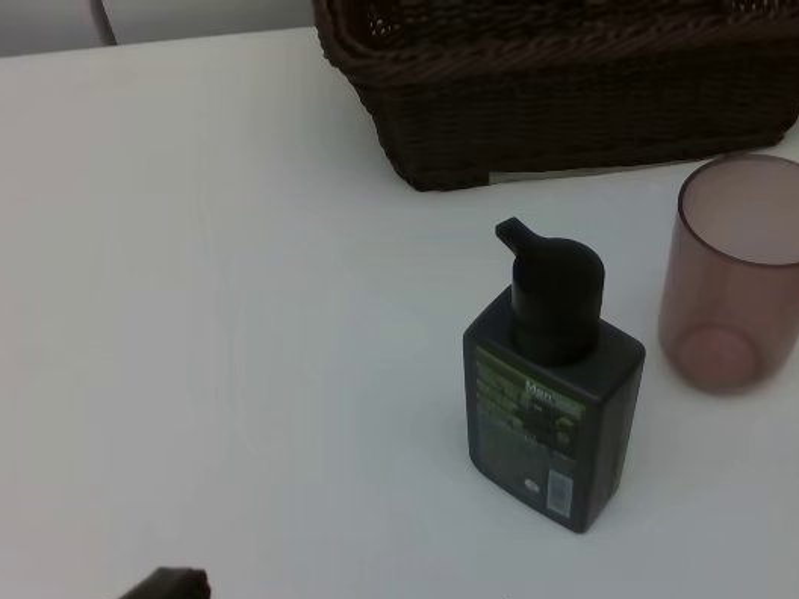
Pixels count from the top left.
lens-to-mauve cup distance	41 cm
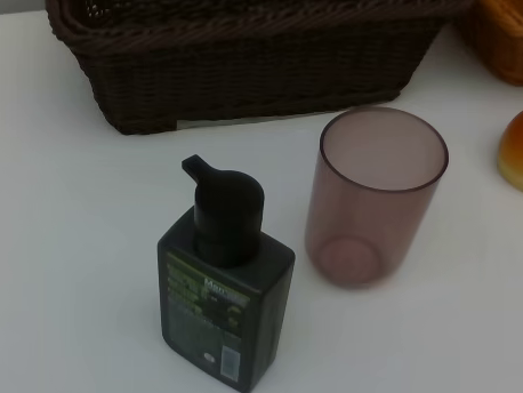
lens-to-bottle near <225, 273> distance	32 cm
